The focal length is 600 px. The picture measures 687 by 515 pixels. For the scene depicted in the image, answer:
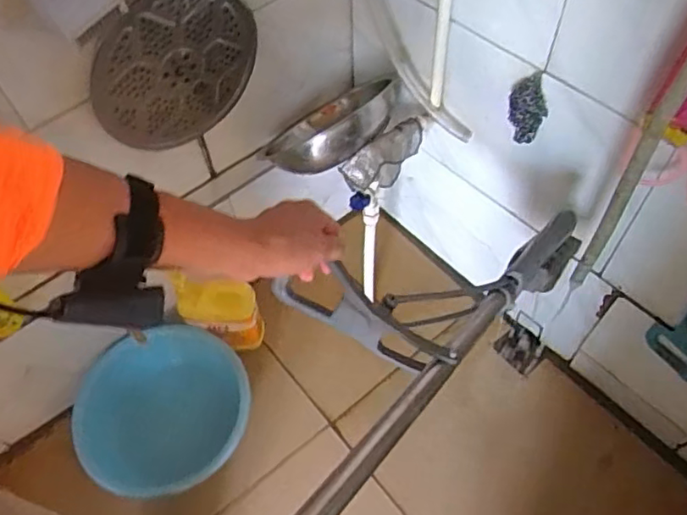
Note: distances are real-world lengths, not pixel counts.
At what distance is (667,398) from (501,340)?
12.97 inches

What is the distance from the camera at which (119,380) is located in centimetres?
121.2

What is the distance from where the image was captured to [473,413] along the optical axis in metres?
1.145

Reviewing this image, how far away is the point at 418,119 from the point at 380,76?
117 mm

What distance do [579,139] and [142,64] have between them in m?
0.637

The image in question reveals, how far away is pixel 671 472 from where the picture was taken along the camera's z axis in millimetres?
1094

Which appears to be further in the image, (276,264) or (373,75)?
(373,75)

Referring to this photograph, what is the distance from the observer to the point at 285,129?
1151 mm

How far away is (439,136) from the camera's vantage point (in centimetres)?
113.5

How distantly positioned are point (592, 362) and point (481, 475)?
29.7cm

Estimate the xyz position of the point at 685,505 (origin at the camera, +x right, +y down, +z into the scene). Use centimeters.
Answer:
(59.6, 43.2, 105.3)

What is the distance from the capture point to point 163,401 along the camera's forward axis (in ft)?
3.801

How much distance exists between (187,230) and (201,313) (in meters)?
0.751

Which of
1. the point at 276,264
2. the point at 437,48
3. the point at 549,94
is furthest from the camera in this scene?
the point at 437,48

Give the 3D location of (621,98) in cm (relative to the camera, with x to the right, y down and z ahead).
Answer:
(36.4, -20.8, 79.0)

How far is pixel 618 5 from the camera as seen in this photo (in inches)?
27.84

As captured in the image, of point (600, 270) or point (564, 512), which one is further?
point (564, 512)

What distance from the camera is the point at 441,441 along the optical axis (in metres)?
1.129

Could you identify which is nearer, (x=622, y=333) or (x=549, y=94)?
(x=549, y=94)

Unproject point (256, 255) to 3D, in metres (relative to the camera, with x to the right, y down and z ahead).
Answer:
(-0.068, -0.002, 0.463)

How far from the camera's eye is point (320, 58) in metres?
1.087

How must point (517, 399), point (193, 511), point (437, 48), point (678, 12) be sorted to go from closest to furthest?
point (678, 12) → point (437, 48) → point (193, 511) → point (517, 399)

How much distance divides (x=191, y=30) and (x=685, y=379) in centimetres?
94.2
